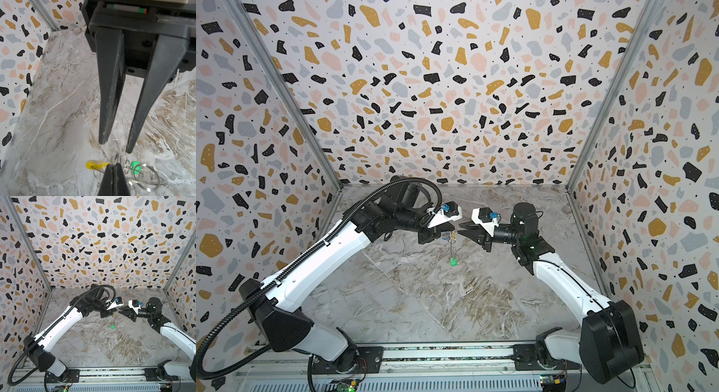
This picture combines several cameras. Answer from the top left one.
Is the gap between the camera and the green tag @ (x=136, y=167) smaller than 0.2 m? No
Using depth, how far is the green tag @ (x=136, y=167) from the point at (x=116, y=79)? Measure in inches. 12.5 in
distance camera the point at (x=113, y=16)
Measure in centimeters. 9.4 cm
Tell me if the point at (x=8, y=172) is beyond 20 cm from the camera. Yes
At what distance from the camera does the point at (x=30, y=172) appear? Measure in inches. 17.8 in
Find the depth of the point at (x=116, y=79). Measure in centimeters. 9.4 cm
